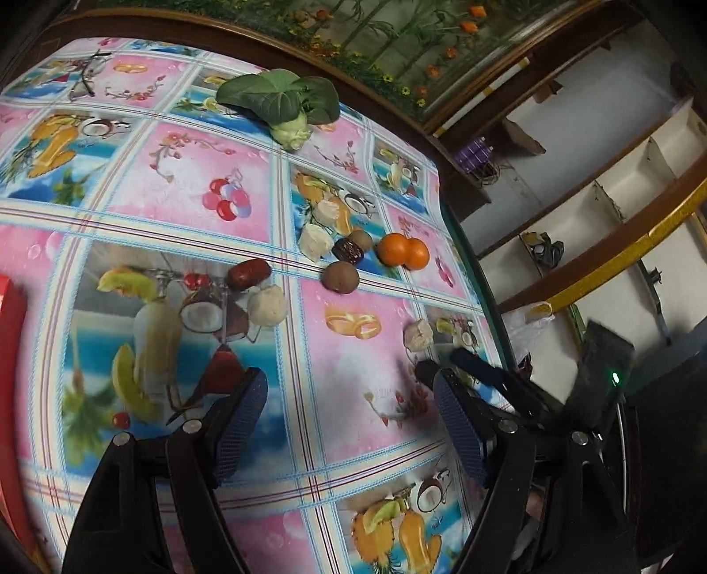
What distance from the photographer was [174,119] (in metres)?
0.17

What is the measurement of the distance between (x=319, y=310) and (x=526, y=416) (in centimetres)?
18.3

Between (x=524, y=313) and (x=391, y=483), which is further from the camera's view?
(x=524, y=313)

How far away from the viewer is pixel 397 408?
0.18 metres

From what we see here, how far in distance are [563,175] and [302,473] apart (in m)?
1.65

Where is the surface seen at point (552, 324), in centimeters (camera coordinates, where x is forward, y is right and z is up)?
(100.2, 93.0, -11.6)

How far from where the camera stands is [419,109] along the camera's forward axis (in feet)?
3.28

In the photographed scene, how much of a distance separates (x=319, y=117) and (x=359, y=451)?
1.084ft

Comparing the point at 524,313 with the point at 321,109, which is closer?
the point at 321,109

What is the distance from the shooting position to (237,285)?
0.14 meters

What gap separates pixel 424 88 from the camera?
0.93m

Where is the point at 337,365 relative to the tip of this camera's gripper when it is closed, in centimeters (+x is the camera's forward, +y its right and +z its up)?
(3.7, -0.8, -0.7)

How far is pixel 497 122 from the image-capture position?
1.03 metres

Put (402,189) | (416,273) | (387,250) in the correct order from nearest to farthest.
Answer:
1. (387,250)
2. (416,273)
3. (402,189)

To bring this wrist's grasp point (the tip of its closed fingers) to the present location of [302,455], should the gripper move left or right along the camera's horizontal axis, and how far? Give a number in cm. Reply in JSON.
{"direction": "left", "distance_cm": 2.5}

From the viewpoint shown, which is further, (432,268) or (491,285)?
(491,285)

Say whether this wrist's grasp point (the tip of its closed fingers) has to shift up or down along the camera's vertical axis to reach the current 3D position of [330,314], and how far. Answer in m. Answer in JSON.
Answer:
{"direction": "up", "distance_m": 0.024}

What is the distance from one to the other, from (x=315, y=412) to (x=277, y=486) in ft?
0.16

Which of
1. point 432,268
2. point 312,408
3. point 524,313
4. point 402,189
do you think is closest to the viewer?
point 312,408

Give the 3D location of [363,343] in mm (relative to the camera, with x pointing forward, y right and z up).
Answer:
(191, 10, -32)

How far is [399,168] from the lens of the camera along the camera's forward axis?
0.40 m

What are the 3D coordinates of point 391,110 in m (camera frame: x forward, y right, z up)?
(0.940, 0.175, 0.797)

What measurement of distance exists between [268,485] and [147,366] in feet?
0.27

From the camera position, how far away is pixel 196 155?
171mm

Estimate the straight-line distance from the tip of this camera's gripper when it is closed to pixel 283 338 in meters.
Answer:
0.05

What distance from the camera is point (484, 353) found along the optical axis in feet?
1.02
